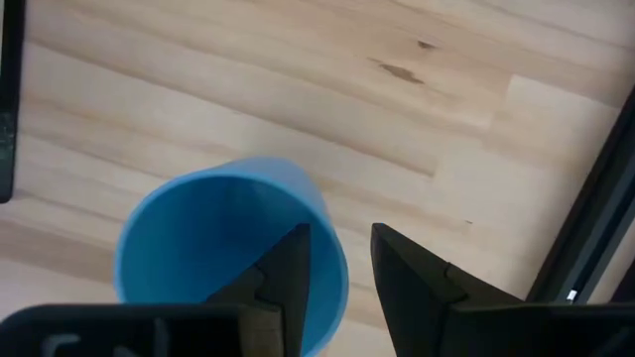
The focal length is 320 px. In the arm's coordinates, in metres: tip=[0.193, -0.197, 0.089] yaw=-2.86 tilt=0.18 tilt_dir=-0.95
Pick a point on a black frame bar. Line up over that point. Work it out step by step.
Black frame bar: at (598, 221)
Spot straight below the gripper: (341, 178)
Offset right in the image ≈ 0.163 m
Offset up in the image ≈ -0.024 m
Image right, in the arm's axes = (cos(yaw), sin(yaw)) = (cos(-2.86), sin(-2.86)) = (-0.961, -0.278)
Image up, in the arm's axes = (-sin(yaw), cos(yaw)) = (0.278, -0.961)
Move = offset right × image right + offset up × image up = 0.163 × (-0.961, -0.278) + (-0.024) × (0.278, -0.961) = (-0.163, -0.022) m
Goal = tip + move = (0.193, -0.197) + (-0.163, -0.022) = (0.030, -0.219) m
Distance to move = √((-0.163)² + (-0.022)²) = 0.164 m
Lined up before the move (within 0.02 m)? 0.164 ≥ 0.02, so no
